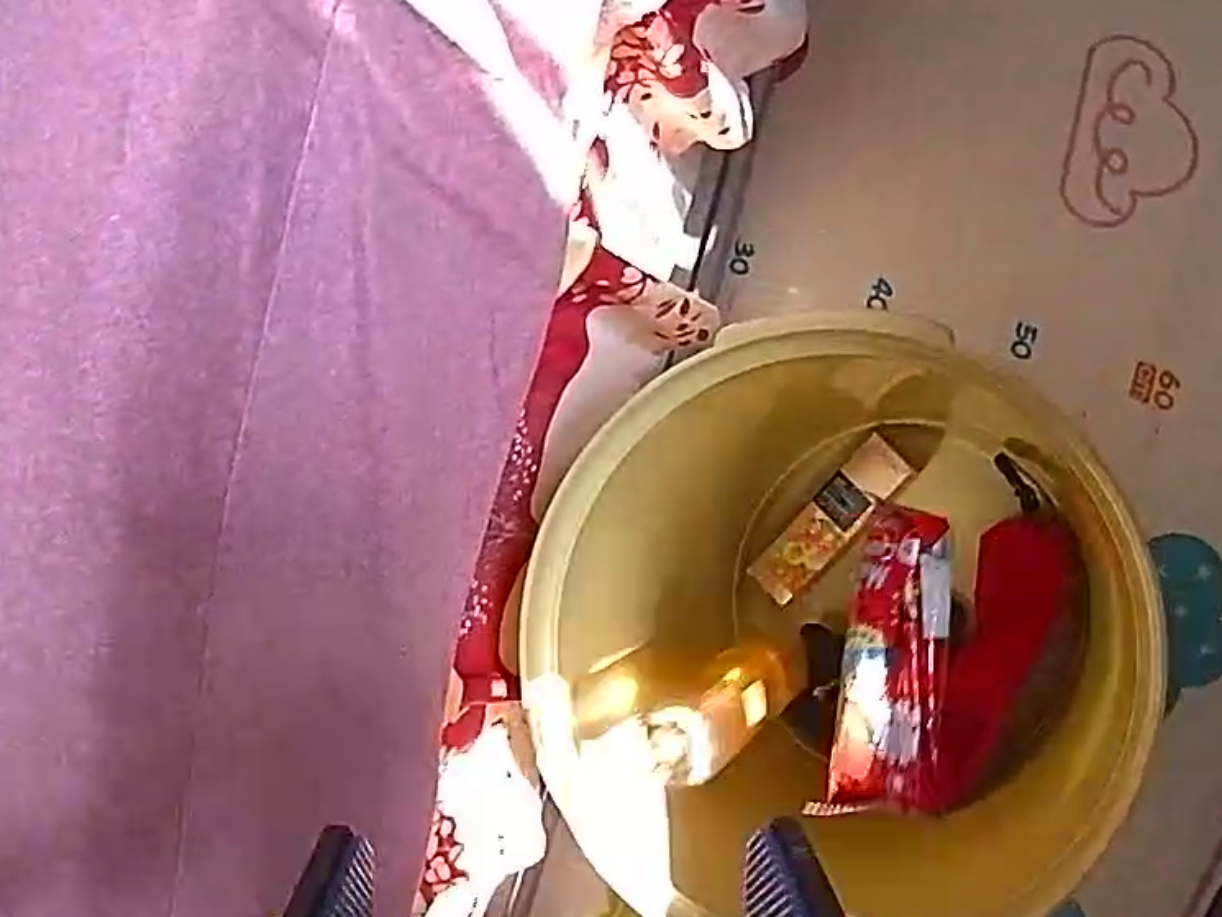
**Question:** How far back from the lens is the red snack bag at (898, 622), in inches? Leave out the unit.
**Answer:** 21.5

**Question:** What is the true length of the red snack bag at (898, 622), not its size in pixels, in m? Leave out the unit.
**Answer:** 0.172

